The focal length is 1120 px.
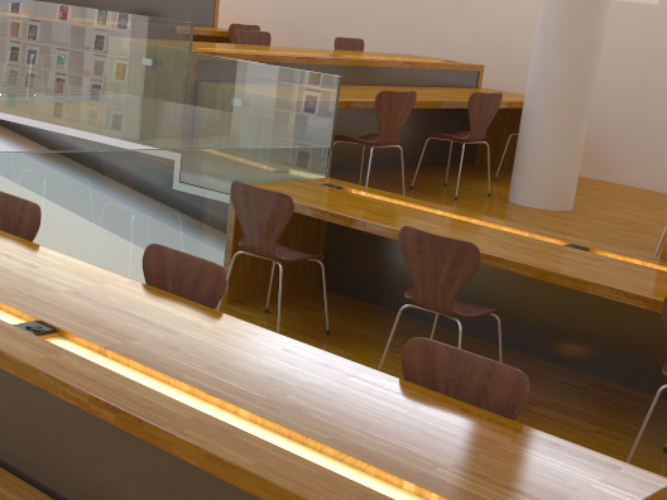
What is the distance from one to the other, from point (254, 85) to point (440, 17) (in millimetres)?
3983

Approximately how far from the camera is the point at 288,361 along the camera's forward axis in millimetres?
2967

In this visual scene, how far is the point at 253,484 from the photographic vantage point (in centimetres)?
225

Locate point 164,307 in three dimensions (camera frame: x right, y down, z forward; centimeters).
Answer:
(-50, 17, 333)

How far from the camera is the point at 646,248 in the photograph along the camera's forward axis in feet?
21.2

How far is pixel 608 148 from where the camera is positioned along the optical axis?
906cm

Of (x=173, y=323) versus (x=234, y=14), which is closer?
(x=173, y=323)

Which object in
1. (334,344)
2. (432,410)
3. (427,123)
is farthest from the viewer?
(427,123)

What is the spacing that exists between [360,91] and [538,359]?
2.67 meters

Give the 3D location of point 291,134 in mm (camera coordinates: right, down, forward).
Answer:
(-237, -639, 6264)

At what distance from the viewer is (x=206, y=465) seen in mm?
2334

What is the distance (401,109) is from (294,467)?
4.57 metres

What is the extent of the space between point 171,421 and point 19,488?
54 centimetres

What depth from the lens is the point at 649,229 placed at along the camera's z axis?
710 centimetres

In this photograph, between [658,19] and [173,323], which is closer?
[173,323]

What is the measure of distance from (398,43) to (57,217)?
5854 millimetres

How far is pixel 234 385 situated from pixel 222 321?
544 millimetres

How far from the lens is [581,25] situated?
7119 millimetres

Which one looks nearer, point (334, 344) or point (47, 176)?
point (47, 176)

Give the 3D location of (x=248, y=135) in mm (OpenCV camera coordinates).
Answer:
(-489, -651, 6441)

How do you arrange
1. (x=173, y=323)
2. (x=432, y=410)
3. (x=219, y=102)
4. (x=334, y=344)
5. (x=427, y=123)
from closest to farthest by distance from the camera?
1. (x=432, y=410)
2. (x=173, y=323)
3. (x=334, y=344)
4. (x=219, y=102)
5. (x=427, y=123)

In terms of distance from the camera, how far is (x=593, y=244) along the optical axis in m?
5.12

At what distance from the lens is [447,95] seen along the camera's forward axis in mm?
7927
